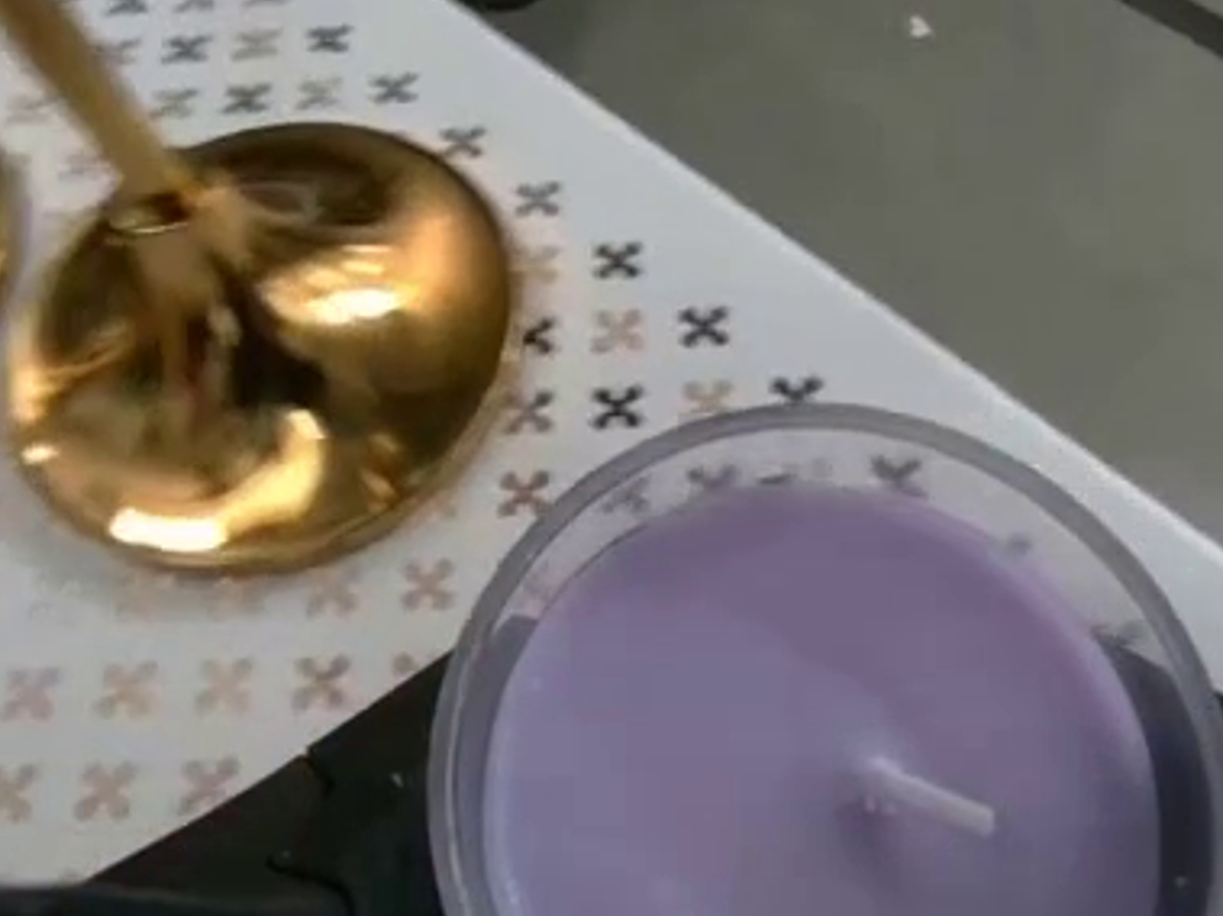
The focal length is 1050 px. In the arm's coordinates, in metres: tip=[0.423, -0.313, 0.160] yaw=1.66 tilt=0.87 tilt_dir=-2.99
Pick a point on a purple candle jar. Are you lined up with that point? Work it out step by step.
Purple candle jar: at (840, 817)
Going straight down, the gripper lands at: (793, 660)
Offset right in the image ~ 0.002 m
Offset up in the image ~ -0.022 m
Image right, in the arm's axes = (cos(yaw), sin(yaw)) = (cos(1.66), sin(1.66)) = (-0.089, 0.996)
Image up, in the arm's axes = (-sin(yaw), cos(yaw)) = (-0.996, -0.089)
Move = offset right * image right + offset up * image up = 0.002 * (-0.089, 0.996) + (-0.022) * (-0.996, -0.089) = (0.022, 0.004) m
Goal = tip + move = (0.423, -0.313) + (0.022, 0.004) = (0.445, -0.309) m
Length of the move = sqrt(0.022**2 + 0.004**2) = 0.022 m
Lined up (within 0.02 m)? 0.022 >= 0.02, so no
